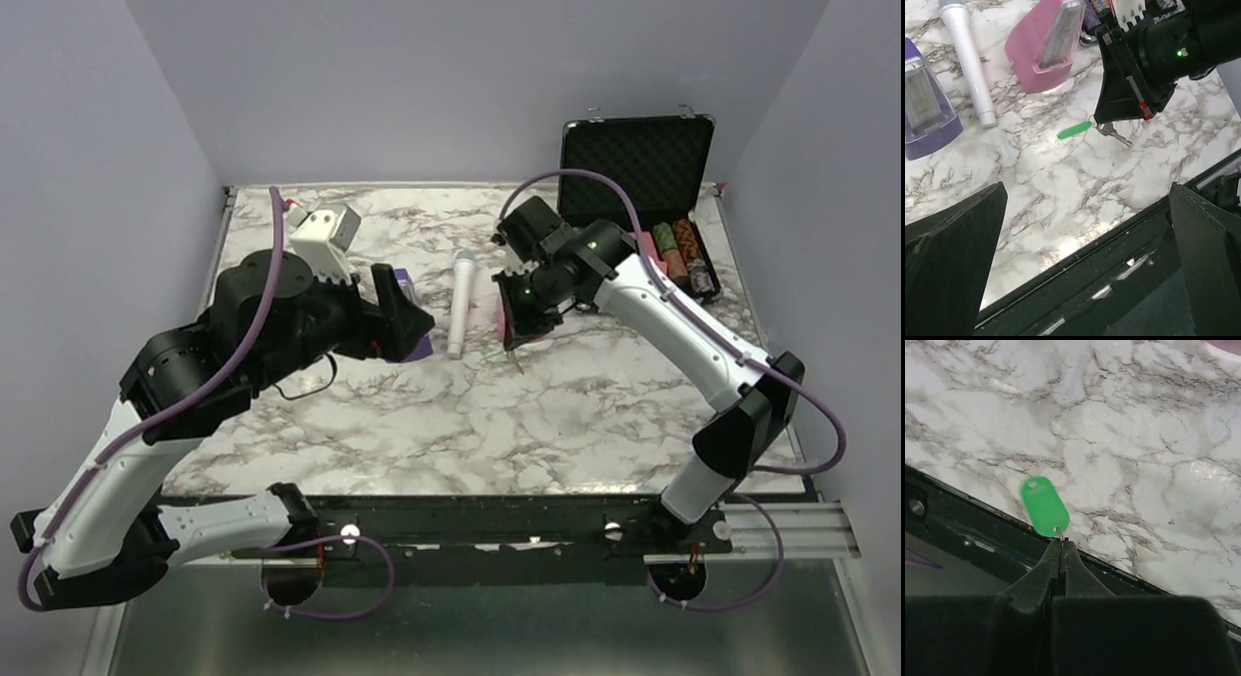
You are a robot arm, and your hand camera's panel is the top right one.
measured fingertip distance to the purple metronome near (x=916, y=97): 30.1 cm
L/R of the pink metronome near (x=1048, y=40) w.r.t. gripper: Left
